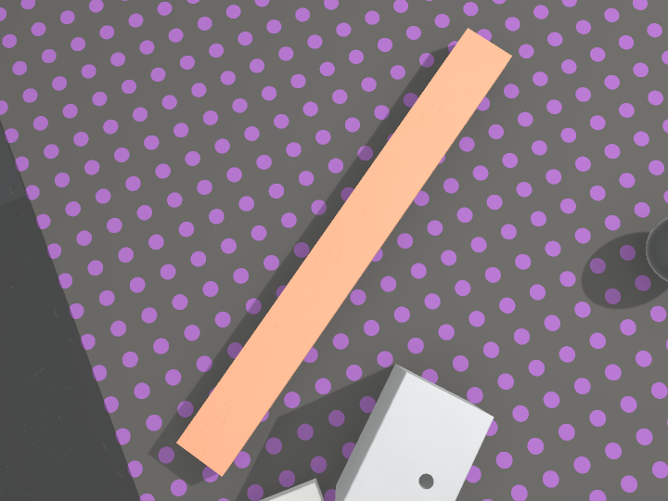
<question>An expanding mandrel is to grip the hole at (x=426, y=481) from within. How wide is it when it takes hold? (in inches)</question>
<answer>Approximately 0.3 inches</answer>
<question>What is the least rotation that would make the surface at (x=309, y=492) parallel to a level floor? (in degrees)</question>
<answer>Approximately 1°</answer>
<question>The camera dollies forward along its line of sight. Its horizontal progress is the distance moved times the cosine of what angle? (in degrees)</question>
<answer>Approximately 83°</answer>
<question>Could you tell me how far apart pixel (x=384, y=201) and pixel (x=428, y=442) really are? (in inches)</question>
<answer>Approximately 5.1 inches</answer>
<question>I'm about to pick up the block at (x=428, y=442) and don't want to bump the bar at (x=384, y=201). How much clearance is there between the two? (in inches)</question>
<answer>Approximately 1.7 inches</answer>
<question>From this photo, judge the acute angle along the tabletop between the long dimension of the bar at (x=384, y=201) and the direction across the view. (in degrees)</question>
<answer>Approximately 55°</answer>
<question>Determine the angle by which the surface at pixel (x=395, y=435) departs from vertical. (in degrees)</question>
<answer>Approximately 90°</answer>
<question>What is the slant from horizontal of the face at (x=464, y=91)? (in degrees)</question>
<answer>Approximately 0°</answer>
